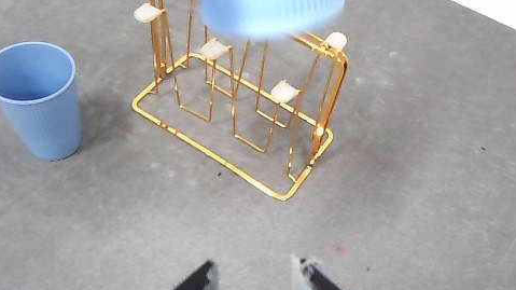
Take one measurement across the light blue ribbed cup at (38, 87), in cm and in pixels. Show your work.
Physical span ~ 11.8 cm
Endpoints: (10, 47), (79, 144)
Span in the image = sqrt((79 - 10)**2 + (144 - 47)**2) = 119 px
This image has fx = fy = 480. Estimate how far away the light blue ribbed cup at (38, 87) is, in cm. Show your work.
Depth = focal length * physical span / span in the image = 480 * 11.8 / 119 = 47.6 cm
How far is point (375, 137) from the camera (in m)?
0.617
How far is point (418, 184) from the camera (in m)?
0.583
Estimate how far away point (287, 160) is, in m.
0.579
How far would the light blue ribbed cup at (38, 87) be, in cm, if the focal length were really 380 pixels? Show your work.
Depth = focal length * physical span / span in the image = 380 * 11.8 / 119 = 37.7 cm
